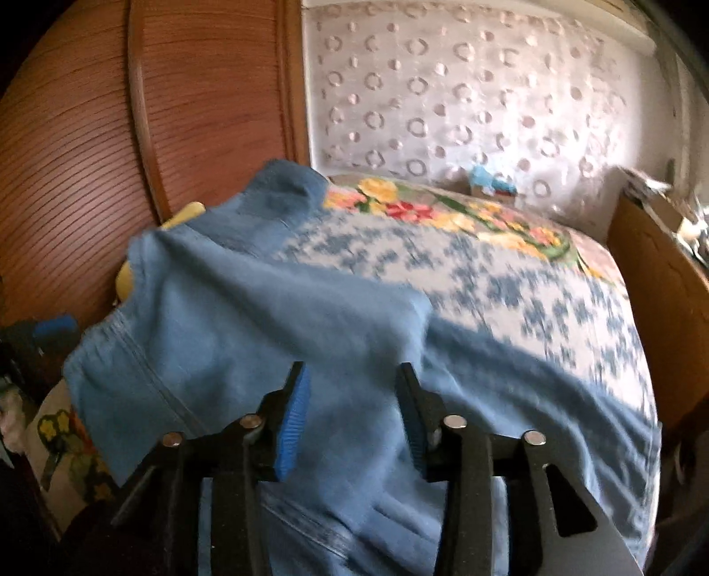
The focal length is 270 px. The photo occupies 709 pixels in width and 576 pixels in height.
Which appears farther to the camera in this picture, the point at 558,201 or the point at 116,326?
the point at 558,201

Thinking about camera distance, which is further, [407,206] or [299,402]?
[407,206]

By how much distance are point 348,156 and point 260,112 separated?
47.10 inches

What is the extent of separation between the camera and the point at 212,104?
2.181ft

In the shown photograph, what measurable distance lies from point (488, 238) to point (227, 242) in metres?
0.901

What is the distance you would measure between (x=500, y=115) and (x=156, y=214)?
6.317 feet

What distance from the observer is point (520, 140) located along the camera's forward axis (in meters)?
1.331

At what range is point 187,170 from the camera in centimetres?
70.0

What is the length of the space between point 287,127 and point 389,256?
1066mm

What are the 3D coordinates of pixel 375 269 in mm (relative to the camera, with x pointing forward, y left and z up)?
(309, -27, 39)

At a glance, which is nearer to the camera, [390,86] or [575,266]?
[575,266]

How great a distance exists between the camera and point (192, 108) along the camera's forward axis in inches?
23.87

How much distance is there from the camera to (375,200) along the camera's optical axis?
111.3 centimetres

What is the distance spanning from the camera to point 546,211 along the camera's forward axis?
1.487m

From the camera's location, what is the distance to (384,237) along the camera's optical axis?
1.191 ft

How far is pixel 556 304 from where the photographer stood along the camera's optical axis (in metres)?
0.238

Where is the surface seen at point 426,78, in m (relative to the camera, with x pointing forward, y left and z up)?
(1.321, -0.497, 1.483)
